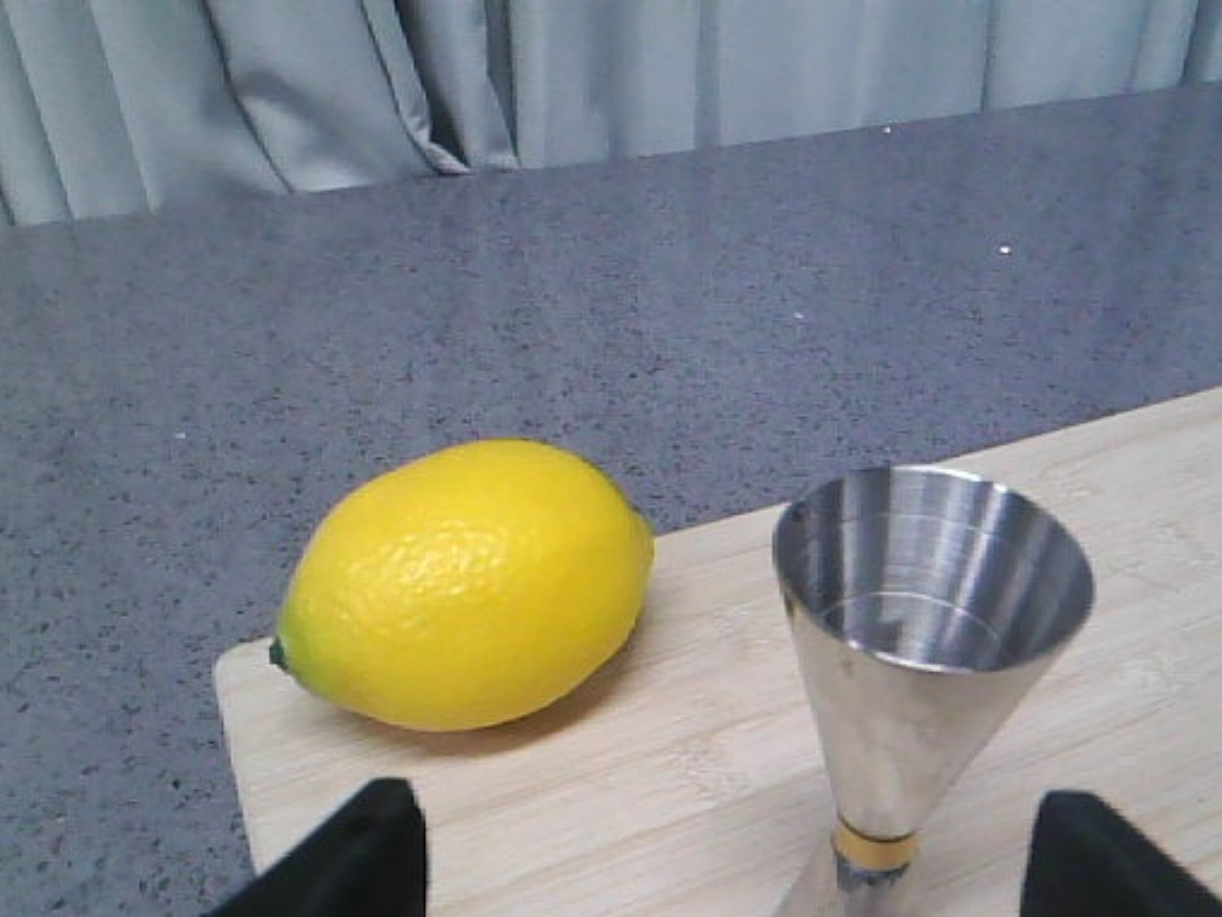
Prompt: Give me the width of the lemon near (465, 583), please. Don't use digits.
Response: eight centimetres

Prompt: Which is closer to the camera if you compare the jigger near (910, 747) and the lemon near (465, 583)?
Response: the jigger

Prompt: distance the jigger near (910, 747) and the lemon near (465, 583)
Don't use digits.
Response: twelve centimetres

